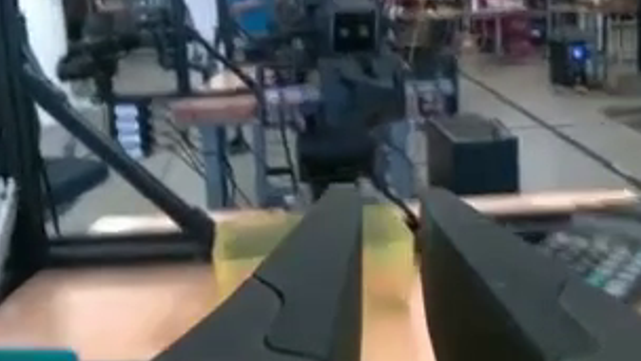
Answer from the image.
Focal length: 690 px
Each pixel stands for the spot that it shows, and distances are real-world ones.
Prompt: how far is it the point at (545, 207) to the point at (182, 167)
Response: 145.6 centimeters

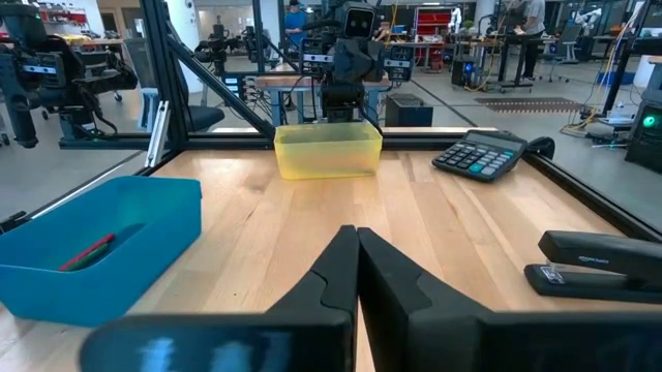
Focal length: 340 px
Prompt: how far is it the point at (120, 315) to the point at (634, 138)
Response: 414.3 centimeters

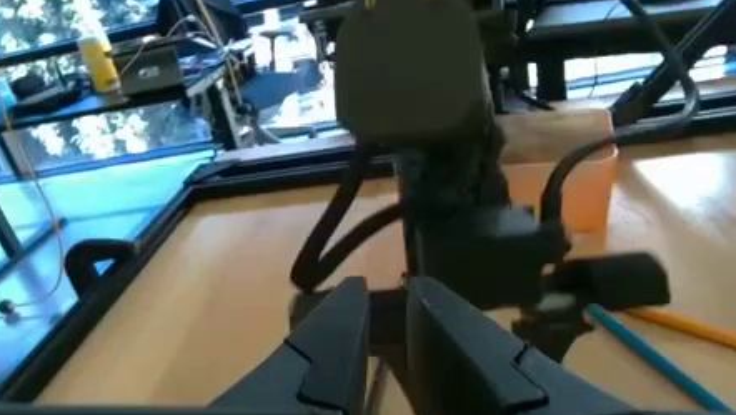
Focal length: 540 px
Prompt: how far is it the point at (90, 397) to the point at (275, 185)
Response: 34.4 centimeters

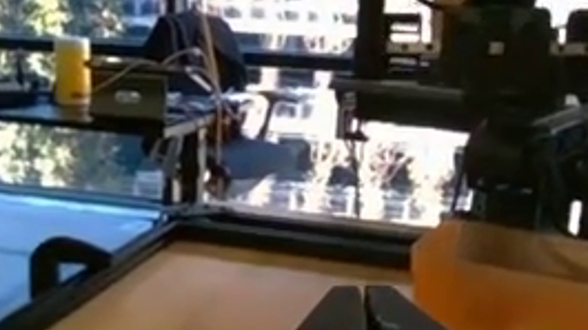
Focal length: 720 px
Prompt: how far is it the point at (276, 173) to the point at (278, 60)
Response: 50.5 centimeters

